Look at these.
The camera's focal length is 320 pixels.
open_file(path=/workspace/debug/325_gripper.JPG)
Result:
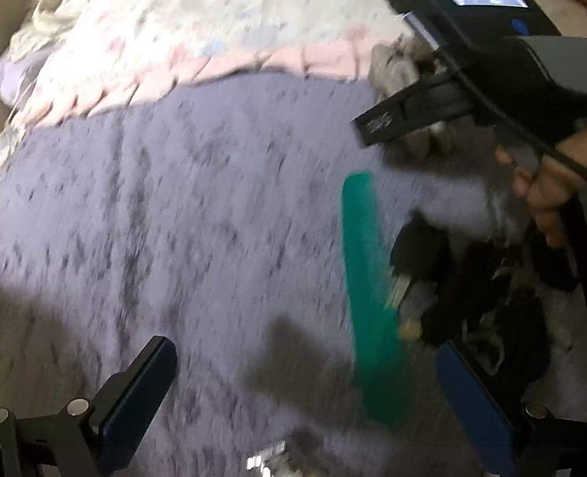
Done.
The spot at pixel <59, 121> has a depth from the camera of 12.1 inches.
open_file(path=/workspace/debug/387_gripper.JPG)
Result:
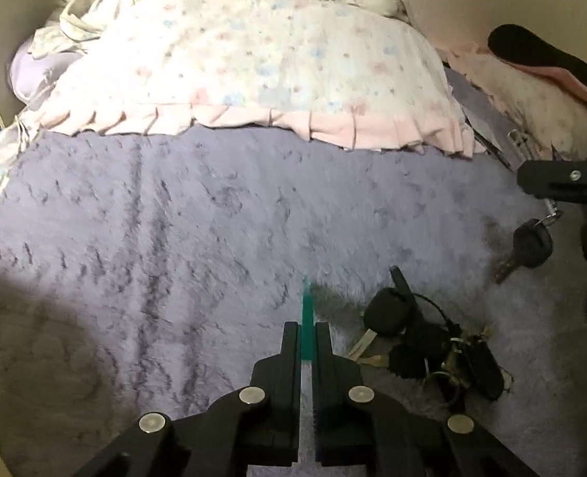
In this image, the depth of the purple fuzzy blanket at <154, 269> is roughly 9.2 inches.
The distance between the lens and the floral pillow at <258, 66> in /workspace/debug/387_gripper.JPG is 14.5 inches.
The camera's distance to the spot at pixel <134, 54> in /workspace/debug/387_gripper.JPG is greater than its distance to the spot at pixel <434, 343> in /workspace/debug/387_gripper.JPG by 6.0 inches.
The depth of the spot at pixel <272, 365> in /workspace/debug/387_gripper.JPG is 3.5 inches.
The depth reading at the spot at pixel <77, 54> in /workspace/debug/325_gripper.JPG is 11.7 inches.
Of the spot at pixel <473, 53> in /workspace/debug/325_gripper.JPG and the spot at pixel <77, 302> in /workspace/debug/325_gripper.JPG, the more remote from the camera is the spot at pixel <77, 302> in /workspace/debug/325_gripper.JPG.
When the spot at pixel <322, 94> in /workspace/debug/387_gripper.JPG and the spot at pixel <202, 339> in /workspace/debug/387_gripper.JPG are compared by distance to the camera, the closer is the spot at pixel <202, 339> in /workspace/debug/387_gripper.JPG.
